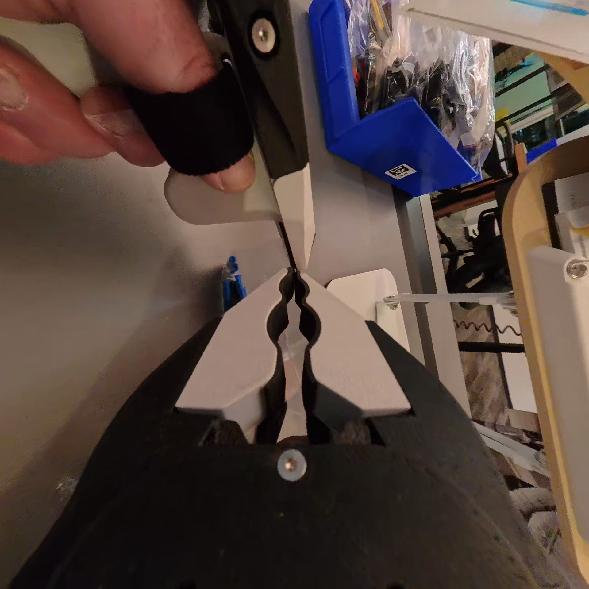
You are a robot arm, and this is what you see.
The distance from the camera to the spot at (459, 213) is 3.23 metres.
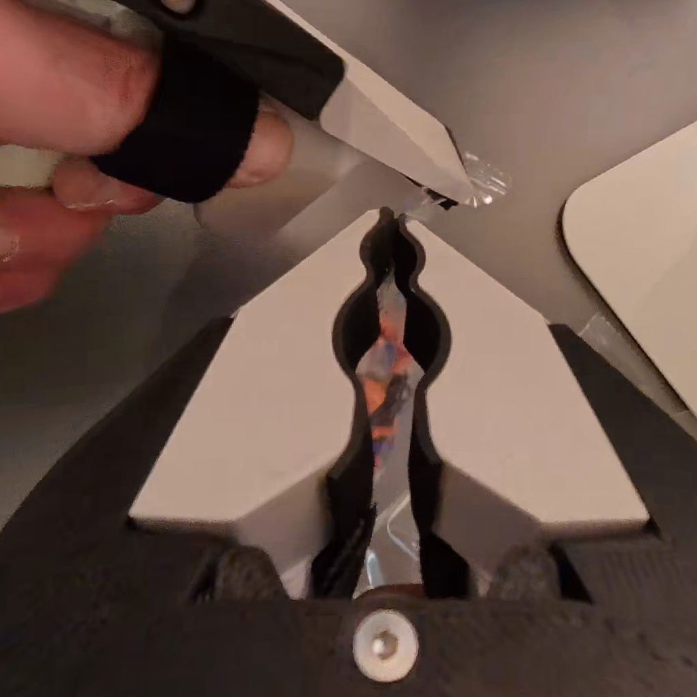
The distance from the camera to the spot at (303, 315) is 0.10 metres.
